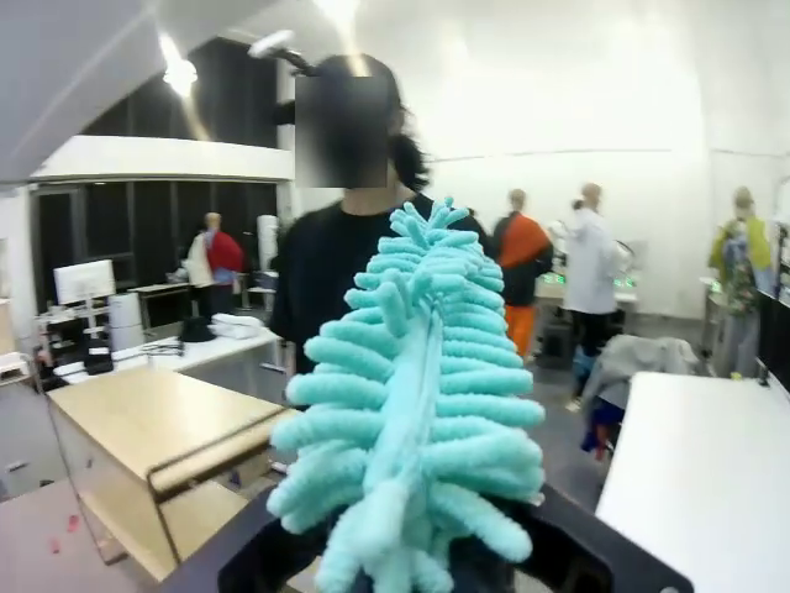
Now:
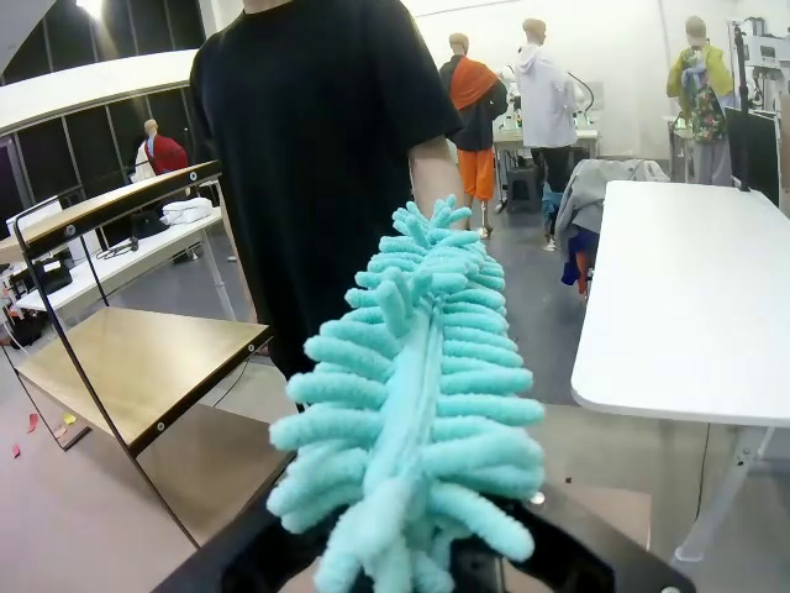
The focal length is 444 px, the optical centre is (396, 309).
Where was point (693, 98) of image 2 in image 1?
[731, 269]
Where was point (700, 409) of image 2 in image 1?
out of view
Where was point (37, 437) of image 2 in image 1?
[78, 541]
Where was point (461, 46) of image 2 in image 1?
[518, 202]
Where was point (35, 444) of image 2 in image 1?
[75, 546]
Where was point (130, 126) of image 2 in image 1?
[192, 210]
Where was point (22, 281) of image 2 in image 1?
[59, 333]
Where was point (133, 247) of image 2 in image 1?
[180, 352]
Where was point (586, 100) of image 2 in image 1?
[629, 261]
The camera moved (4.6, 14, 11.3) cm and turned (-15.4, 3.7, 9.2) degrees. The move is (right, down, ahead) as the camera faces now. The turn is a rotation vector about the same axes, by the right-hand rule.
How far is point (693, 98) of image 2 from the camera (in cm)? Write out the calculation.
In image 1: (731, 269)
Lens distortion: too large to triangulate
Depth by eye: about 226.3 cm
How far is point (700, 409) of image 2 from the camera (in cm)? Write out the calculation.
In image 1: out of view, so can't triangulate
Depth by eye: about 42.8 cm
